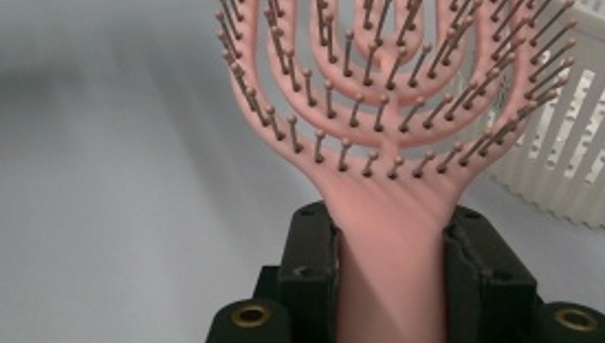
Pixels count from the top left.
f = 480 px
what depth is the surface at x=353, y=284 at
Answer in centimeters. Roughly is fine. 8 centimeters, roughly.
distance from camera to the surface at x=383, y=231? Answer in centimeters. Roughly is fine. Roughly 9 centimeters from the viewpoint.
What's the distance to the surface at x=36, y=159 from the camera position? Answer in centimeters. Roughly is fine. Roughly 28 centimeters.
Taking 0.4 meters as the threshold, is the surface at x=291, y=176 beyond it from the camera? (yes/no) No
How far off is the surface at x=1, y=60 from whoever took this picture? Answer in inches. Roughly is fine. That's 14 inches.
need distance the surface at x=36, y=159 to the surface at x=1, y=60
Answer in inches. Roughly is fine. Best guess: 4 inches.
